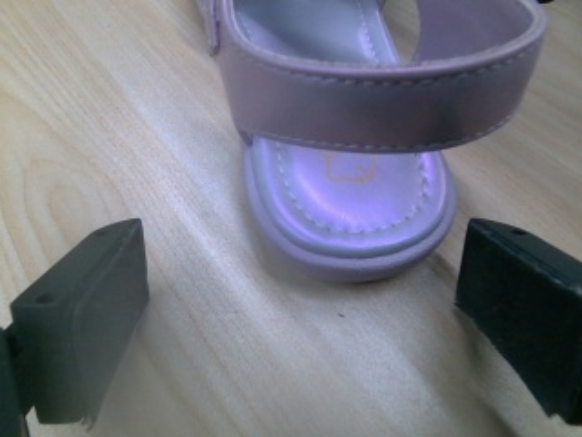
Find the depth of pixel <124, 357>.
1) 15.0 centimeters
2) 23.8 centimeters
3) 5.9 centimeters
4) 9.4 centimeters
4) 9.4 centimeters
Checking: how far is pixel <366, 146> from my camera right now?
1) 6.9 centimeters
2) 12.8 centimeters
1) 6.9 centimeters
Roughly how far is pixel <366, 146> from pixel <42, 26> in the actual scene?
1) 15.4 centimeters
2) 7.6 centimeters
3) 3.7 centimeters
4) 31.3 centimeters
1) 15.4 centimeters
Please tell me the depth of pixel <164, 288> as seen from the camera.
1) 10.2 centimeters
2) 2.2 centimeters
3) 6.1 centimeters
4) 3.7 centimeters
1) 10.2 centimeters
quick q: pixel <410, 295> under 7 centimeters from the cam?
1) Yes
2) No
2) No
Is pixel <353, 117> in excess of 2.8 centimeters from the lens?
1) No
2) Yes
2) Yes
